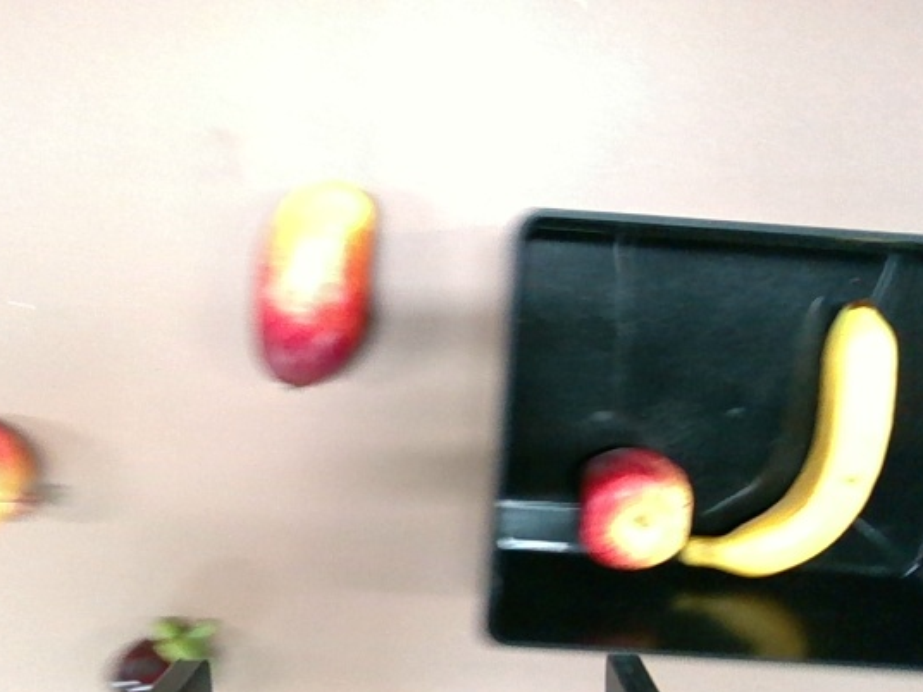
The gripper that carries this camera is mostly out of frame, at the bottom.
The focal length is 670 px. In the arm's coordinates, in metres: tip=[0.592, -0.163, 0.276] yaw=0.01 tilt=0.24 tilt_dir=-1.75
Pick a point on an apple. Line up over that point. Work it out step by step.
Apple: at (634, 510)
Spot straight below the gripper: (457, 376)
Error right in the picture ≈ 0.107 m
Error up in the picture ≈ -0.069 m
Picture right, in the arm's axes = (cos(yaw), sin(yaw)) = (cos(0.01), sin(0.01)) = (1.000, 0.010)
Picture up, in the arm's axes = (-sin(yaw), cos(yaw)) = (-0.010, 1.000)
Move = error right × picture right + error up × picture up = 0.107 × (1.000, 0.010) + (-0.069) × (-0.010, 1.000) = (0.108, -0.068) m
New position = tip + move = (0.592, -0.163) + (0.108, -0.068) = (0.700, -0.231) m
Length of the move = √(0.108² + (-0.068)²) = 0.128 m
Lined up already (within 0.02 m)? 0.128 ≥ 0.02, so no
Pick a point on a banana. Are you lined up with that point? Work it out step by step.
Banana: at (836, 448)
Spot straight below the gripper: (457, 376)
Error right in the picture ≈ 0.233 m
Error up in the picture ≈ -0.038 m
Picture right, in the arm's axes = (cos(yaw), sin(yaw)) = (cos(0.01), sin(0.01)) = (1.000, 0.010)
Picture up, in the arm's axes = (-sin(yaw), cos(yaw)) = (-0.010, 1.000)
Move = error right × picture right + error up × picture up = 0.233 × (1.000, 0.010) + (-0.038) × (-0.010, 1.000) = (0.233, -0.036) m
New position = tip + move = (0.592, -0.163) + (0.233, -0.036) = (0.825, -0.199) m
Length of the move = √(0.233² + (-0.036)²) = 0.236 m
Lined up (within 0.02 m)? 0.236 ≥ 0.02, so no
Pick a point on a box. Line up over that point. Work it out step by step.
Box: at (655, 329)
Spot straight below the gripper: (457, 376)
Error right in the picture ≈ 0.125 m
Error up in the picture ≈ 0.030 m
Picture right, in the arm's axes = (cos(yaw), sin(yaw)) = (cos(0.01), sin(0.01)) = (1.000, 0.010)
Picture up, in the arm's axes = (-sin(yaw), cos(yaw)) = (-0.010, 1.000)
Move = error right × picture right + error up × picture up = 0.125 × (1.000, 0.010) + 0.030 × (-0.010, 1.000) = (0.125, 0.031) m
New position = tip + move = (0.592, -0.163) + (0.125, 0.031) = (0.717, -0.132) m
Length of the move = √(0.125² + 0.031²) = 0.129 m
Lined up already (within 0.02 m)? 0.129 ≥ 0.02, so no
